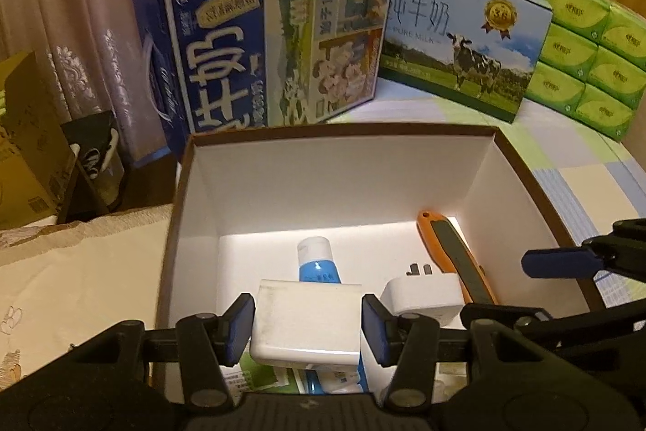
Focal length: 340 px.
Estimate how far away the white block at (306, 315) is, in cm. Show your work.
True size ~ 3.9 cm
Opposite edges: (303, 369), (308, 282)
Size in pixels = sqrt((308 - 303)**2 + (369 - 282)**2) = 87 px
Depth = focal length * true size / size in pixels = 340 * 3.9 / 87 = 15.2 cm
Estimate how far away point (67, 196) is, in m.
0.814
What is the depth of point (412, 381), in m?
0.065
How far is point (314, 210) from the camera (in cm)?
29.5
